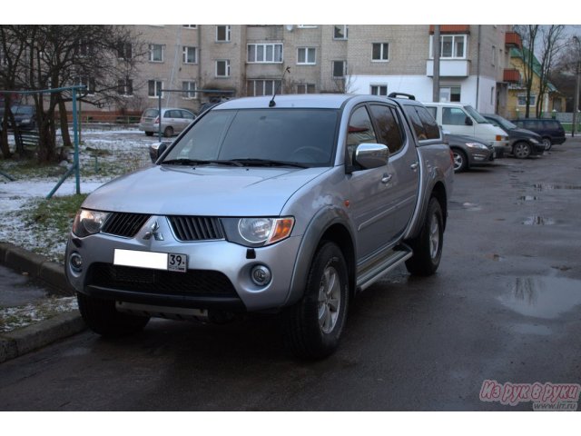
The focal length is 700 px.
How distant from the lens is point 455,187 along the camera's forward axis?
16516 millimetres

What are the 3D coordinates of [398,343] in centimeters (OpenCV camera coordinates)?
(82, 95, 528)

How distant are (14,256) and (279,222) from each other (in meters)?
4.49

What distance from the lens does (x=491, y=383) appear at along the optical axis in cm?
443

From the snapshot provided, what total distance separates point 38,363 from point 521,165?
840 inches

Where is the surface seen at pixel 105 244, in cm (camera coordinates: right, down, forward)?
(-123, 18, 464)

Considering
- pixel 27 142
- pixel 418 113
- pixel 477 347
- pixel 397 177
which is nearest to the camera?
pixel 477 347

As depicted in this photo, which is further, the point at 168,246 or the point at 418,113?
the point at 418,113

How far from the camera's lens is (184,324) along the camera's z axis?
5863 millimetres

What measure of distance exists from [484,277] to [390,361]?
2899 mm

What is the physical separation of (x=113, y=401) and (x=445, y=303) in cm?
334

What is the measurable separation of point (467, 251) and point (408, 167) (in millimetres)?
2628

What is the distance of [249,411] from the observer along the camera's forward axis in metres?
4.03

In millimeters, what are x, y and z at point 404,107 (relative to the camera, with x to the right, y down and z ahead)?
(1188, -1150, 7285)

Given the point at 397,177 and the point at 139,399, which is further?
the point at 397,177

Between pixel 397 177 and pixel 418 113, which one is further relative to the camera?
pixel 418 113

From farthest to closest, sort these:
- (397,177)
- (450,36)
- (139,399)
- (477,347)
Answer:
(450,36)
(397,177)
(477,347)
(139,399)

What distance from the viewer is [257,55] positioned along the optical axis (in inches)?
2309

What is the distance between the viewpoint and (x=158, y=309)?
178 inches

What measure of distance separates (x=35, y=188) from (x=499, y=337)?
403 inches

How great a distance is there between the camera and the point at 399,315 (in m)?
6.05

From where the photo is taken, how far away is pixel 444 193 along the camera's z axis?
7.76m

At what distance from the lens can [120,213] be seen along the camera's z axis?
467 centimetres
